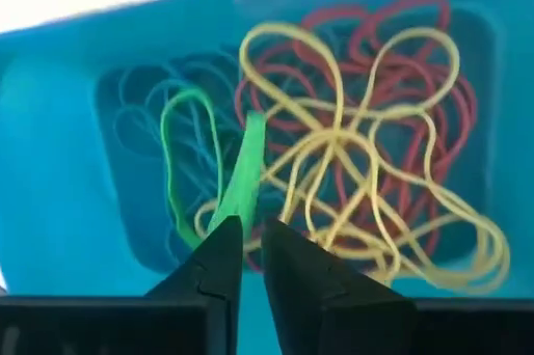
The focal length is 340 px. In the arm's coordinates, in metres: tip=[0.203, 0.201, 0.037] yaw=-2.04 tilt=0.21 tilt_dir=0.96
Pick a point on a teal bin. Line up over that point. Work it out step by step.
Teal bin: pixel (69, 192)
Where the gripper would land: (263, 185)
Gap right in the picture ≈ -0.080 m
Gap up in the picture ≈ -0.003 m
Picture right, in the arm's axes = (cos(yaw), sin(yaw)) = (cos(-2.04), sin(-2.04)) = (-0.452, -0.892)
Picture up, in the arm's axes = (-sin(yaw), cos(yaw)) = (0.892, -0.452)
Move = gap right × picture right + gap up × picture up = -0.080 × (-0.452, -0.892) + (-0.003) × (0.892, -0.452) = (0.033, 0.073) m
Target = tip + move = (0.203, 0.201) + (0.033, 0.073) = (0.236, 0.274) m
Length of the move = √(0.033² + 0.073²) = 0.080 m
Lined up to begin with (within 0.02 m)? 0.080 ≥ 0.02, so no
